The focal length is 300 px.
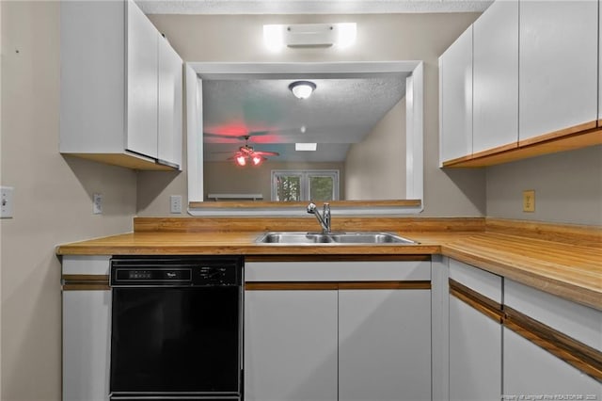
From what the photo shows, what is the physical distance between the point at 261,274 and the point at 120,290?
0.61 meters

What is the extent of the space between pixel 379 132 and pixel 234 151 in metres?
3.07

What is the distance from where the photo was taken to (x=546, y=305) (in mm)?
794

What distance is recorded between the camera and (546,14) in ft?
3.58

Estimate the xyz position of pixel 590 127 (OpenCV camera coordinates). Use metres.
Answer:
(0.91, -0.23, 0.95)

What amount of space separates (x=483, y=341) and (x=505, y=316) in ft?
0.56

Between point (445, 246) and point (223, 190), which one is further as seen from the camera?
point (223, 190)

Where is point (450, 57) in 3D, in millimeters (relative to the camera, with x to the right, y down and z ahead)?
(895, -856, 1812)

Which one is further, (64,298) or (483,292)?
(64,298)

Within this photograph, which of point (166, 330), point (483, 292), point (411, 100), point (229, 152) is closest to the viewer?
point (483, 292)

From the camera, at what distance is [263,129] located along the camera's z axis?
470 cm

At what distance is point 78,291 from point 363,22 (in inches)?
87.3

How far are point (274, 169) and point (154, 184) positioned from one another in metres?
4.68

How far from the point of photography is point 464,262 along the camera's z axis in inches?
46.0

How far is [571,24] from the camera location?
3.28ft

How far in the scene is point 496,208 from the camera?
1891 mm

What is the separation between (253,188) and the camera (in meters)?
6.69

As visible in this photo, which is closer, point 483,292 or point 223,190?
point 483,292

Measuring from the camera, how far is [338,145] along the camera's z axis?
19.9ft

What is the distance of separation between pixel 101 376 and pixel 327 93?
3.01m

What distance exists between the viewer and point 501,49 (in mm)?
1345

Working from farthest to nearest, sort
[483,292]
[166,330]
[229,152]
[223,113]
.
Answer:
[229,152] → [223,113] → [166,330] → [483,292]

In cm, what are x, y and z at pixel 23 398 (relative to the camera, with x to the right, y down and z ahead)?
(-108, 77, 117)
